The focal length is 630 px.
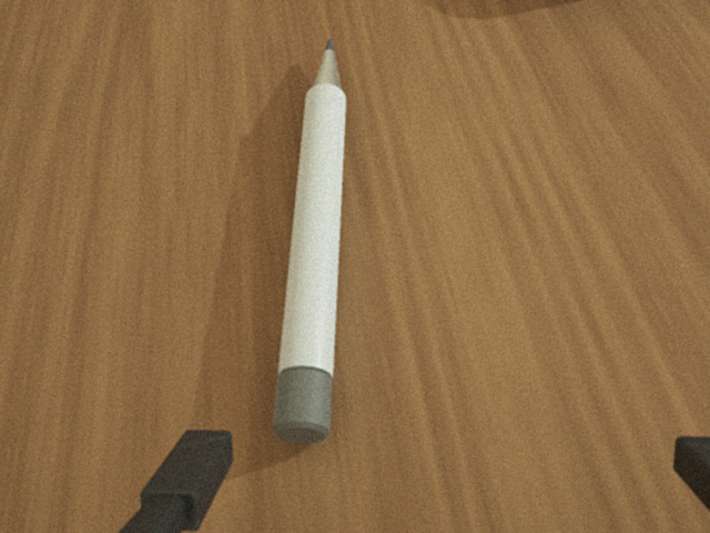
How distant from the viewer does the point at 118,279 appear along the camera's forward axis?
18.9 centimetres

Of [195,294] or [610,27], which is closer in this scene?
[195,294]

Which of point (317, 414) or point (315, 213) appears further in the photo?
point (315, 213)

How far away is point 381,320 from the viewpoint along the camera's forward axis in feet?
0.55

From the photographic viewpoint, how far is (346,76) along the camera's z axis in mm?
225

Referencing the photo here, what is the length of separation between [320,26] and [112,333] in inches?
5.52

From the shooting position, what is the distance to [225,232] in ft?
0.63

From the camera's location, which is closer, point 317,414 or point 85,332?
point 317,414

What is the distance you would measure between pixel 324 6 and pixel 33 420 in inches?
7.14

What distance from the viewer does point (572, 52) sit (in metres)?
0.21

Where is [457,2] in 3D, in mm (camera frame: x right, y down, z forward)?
(39, -99, 238)

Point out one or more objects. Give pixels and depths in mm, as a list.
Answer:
- marker (313, 267): 164 mm

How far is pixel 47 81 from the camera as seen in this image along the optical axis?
25.3cm

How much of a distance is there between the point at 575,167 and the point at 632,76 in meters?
0.04

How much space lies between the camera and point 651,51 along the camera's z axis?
0.676 ft

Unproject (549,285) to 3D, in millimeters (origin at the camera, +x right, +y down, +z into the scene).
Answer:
(50, 5, 164)

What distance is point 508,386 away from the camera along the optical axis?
0.494 ft
